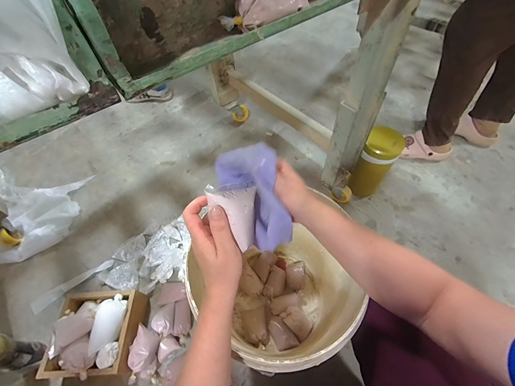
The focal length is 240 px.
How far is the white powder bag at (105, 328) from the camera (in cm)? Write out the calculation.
Edge pixels: (119, 294), (89, 356)
Physical size ≈ 17.1 cm
Apparent size = sqrt((119 - 89)^2 + (356 - 294)^2) = 69 px
Distance = focal length * physical size / apparent size = 240 * 17.1 / 69 = 59.5 cm
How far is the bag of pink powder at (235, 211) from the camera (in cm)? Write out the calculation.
Edge pixels: (243, 186), (243, 252)
Physical size ≈ 8.6 cm
Apparent size = 252 - 186 = 66 px
Distance = focal length * physical size / apparent size = 240 * 8.6 / 66 = 31.3 cm
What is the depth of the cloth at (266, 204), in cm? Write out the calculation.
Edge pixels: (244, 146), (270, 251)
Physical size ≈ 14.2 cm
Apparent size = sqrt((270 - 244)^2 + (251 - 146)^2) = 108 px
Distance = focal length * physical size / apparent size = 240 * 14.2 / 108 = 31.6 cm
